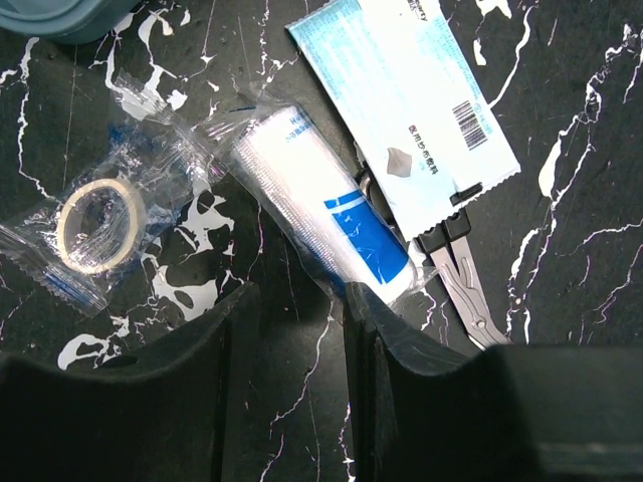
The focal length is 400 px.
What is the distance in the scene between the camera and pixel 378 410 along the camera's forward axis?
7.4 centimetres

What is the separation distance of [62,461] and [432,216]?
154mm

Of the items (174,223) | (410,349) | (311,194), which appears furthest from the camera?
(174,223)

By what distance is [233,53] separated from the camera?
155mm

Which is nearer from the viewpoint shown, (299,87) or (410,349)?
(410,349)

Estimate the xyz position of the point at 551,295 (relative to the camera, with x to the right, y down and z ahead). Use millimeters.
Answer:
(115, 26, 197)

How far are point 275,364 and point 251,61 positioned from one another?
130 mm

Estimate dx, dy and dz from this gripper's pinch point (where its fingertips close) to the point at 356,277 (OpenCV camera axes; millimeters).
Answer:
(21, -4, 0)

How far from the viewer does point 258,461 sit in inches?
7.40

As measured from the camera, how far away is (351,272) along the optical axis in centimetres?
14.9

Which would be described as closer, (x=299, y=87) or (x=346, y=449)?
(x=299, y=87)

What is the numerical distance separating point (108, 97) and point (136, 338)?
99mm

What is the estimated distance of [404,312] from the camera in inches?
7.33

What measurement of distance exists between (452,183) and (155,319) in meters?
0.14

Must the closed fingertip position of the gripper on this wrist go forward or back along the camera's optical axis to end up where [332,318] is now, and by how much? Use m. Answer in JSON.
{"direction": "forward", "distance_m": 0.032}

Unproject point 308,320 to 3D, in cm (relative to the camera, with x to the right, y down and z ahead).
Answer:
(-0.6, 3.5, 18.0)

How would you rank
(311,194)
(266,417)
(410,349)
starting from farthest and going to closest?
(266,417) > (311,194) > (410,349)

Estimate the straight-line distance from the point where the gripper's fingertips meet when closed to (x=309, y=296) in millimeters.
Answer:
29

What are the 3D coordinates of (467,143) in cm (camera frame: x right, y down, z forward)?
(6.1, -4.3, 16.6)

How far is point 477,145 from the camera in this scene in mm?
167

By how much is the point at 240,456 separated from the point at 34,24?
18.7 centimetres

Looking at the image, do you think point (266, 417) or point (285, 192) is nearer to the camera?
point (285, 192)

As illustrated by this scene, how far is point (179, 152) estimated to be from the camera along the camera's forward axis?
0.16 metres

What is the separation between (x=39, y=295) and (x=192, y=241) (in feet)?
0.21

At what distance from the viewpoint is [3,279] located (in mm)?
156

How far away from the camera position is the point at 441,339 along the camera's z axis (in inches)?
7.56

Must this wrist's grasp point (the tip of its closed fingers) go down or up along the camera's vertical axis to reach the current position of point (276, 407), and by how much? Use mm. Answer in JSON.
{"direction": "down", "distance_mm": 59}
